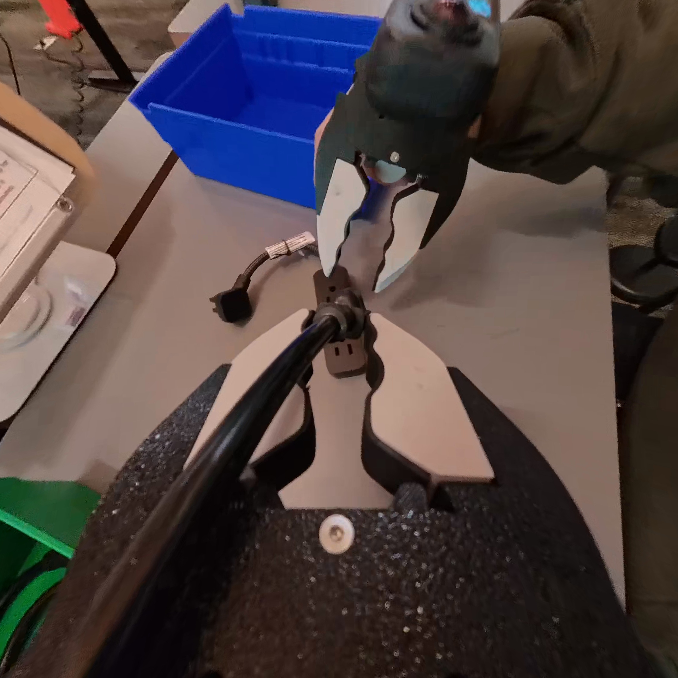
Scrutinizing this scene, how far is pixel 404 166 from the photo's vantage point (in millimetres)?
182

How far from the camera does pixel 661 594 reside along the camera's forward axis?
19.5cm

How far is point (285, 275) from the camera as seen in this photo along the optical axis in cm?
34.1

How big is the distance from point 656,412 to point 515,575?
30.9 cm

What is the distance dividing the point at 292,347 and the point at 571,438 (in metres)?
0.282

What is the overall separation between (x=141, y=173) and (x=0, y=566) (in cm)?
48.5

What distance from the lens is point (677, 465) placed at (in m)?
0.211

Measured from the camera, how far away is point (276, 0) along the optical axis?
535 millimetres

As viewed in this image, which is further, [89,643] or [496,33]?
[496,33]

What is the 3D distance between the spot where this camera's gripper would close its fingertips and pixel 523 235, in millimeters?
299

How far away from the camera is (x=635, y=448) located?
0.786ft

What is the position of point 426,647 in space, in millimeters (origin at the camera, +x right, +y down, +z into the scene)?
(12, 41, 38)

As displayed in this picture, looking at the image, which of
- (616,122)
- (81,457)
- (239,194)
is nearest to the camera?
(616,122)

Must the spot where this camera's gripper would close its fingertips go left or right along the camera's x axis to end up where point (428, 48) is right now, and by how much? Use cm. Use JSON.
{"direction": "right", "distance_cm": 2.9}

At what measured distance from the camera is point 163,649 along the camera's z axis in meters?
0.038

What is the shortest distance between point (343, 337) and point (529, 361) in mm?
242

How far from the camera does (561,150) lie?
0.718ft

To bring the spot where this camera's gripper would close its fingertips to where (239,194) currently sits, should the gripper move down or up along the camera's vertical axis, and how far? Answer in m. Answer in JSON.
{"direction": "up", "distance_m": 0.191}

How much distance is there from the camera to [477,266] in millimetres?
318

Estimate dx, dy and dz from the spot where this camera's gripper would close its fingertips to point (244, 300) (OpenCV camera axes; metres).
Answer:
(-0.102, -0.032, 0.167)

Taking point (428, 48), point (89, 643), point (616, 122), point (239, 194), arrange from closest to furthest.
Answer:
point (89, 643), point (428, 48), point (616, 122), point (239, 194)

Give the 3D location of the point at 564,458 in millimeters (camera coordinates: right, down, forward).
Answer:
(192, 102, 243)

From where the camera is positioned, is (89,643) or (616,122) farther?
(616,122)

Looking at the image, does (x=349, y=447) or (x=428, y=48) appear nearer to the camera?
(x=428, y=48)

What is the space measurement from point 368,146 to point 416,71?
92 millimetres

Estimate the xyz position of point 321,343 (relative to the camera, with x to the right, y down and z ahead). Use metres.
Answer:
(-0.006, 0.001, 0.096)

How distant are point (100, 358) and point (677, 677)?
553mm
